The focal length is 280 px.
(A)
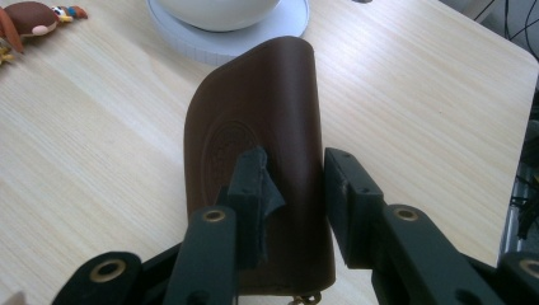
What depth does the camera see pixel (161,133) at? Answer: about 223 mm
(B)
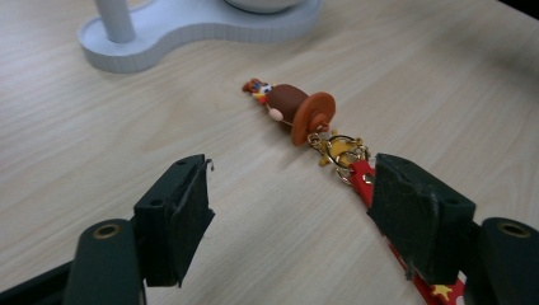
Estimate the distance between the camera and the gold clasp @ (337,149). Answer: about 179 mm
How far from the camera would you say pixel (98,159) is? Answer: about 159 mm
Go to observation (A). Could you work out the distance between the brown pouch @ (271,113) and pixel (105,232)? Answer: about 154 mm
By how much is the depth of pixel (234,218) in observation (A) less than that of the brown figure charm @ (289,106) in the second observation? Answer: 106 mm
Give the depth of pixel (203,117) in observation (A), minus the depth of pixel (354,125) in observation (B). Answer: -49 mm
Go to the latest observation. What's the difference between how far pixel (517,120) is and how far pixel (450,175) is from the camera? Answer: about 56 mm
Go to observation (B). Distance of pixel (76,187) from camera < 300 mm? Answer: yes
